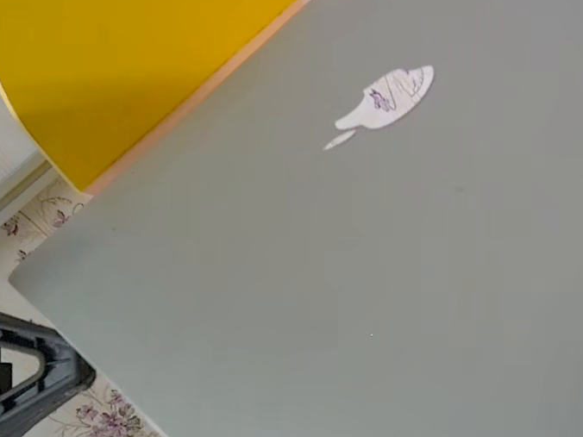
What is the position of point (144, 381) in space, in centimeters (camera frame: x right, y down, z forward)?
(-3.5, 3.7, 14.0)

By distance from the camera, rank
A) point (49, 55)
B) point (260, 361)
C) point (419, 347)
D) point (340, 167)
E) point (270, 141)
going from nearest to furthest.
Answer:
point (419, 347)
point (260, 361)
point (340, 167)
point (270, 141)
point (49, 55)

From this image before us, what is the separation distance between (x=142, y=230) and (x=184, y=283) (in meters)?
0.07

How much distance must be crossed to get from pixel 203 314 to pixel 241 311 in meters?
0.01

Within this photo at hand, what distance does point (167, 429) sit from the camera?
4.79 inches

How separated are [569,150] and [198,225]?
0.418 ft

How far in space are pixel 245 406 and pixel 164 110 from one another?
29.2cm

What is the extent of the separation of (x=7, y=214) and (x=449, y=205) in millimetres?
604

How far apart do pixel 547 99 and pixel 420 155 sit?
0.110 feet

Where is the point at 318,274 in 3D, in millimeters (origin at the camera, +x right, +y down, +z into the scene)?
(7, 13, 136)

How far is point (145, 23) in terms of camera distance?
37.2cm

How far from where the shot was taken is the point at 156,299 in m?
0.18

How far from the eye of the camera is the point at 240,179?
0.22 meters

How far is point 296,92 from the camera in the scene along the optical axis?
26.6 centimetres

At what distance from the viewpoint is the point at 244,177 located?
0.724 ft

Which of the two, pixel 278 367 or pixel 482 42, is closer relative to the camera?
pixel 278 367

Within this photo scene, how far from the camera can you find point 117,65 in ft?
1.19

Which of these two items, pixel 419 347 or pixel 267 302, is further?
pixel 267 302

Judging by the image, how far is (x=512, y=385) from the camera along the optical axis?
0.09 metres

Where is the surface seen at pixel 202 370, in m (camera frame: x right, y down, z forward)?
(-0.020, 0.033, 0.131)

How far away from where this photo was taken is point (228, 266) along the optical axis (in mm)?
166

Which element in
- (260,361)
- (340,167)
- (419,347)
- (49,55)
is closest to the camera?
(419,347)

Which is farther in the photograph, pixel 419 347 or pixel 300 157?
pixel 300 157
